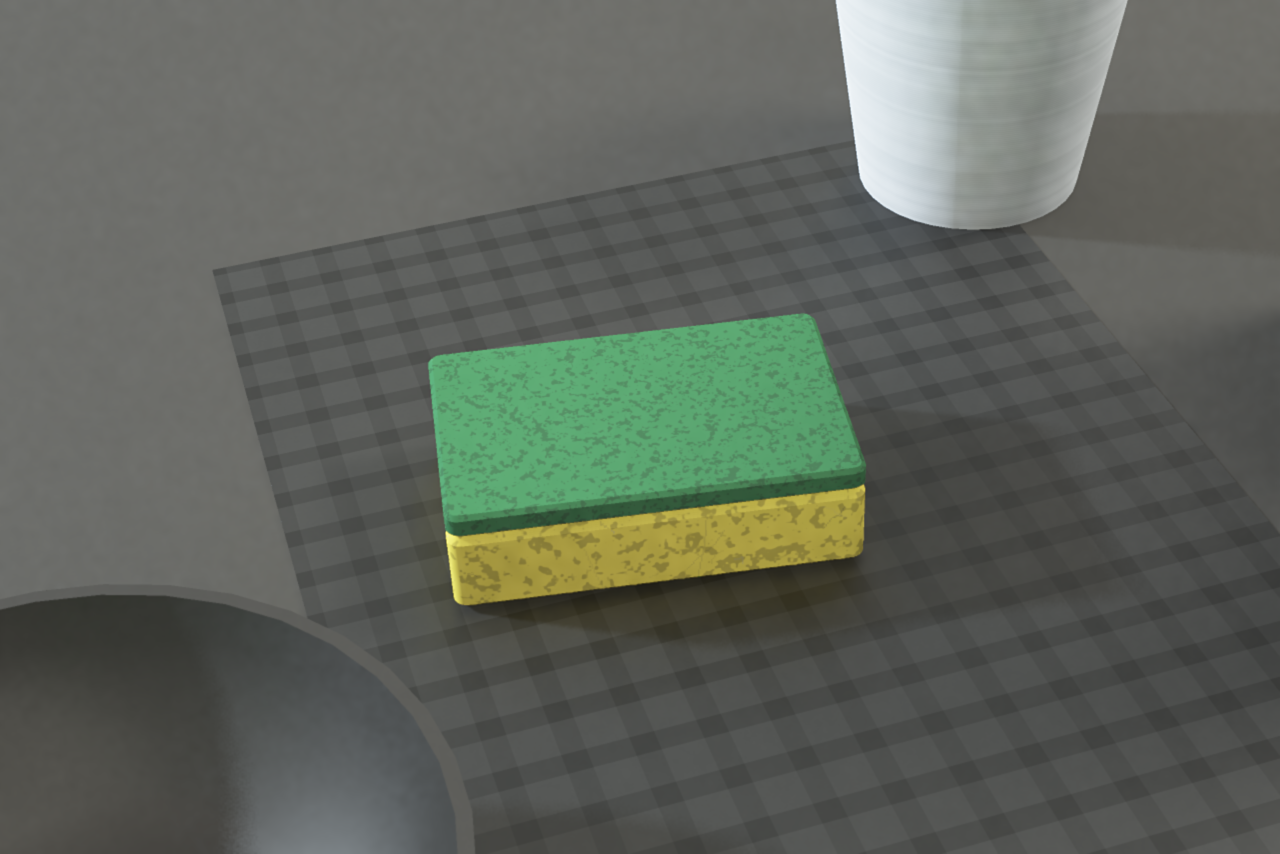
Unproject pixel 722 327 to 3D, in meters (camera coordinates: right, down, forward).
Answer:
(0.020, -0.024, 0.496)

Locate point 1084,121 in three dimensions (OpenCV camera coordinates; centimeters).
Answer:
(11.9, -8.2, 56.2)

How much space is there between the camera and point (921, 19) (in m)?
0.528

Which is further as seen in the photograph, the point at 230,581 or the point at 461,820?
the point at 230,581

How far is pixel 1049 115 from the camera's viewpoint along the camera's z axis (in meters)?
0.548

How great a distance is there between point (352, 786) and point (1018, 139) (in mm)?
262

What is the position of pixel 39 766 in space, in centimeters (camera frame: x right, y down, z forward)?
(-11.8, 6.7, 41.2)

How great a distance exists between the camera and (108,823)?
0.410m

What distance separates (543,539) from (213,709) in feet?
0.268

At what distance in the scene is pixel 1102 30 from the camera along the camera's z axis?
53.9 cm

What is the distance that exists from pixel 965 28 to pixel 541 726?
21.2cm

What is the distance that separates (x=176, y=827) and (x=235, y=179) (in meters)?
0.252

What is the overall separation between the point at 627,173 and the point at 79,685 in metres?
0.250

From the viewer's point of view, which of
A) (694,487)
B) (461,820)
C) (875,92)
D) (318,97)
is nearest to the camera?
(461,820)

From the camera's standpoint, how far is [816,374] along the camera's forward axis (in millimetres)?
480

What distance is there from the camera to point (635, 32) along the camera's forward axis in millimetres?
668

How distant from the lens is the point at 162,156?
620 millimetres

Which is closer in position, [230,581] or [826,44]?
[230,581]

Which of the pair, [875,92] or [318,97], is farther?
[318,97]

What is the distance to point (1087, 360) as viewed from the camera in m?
0.525

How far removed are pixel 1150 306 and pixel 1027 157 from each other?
5.2cm

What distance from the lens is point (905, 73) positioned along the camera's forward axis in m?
0.543

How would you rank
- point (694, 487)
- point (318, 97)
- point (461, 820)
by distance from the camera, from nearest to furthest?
point (461, 820), point (694, 487), point (318, 97)
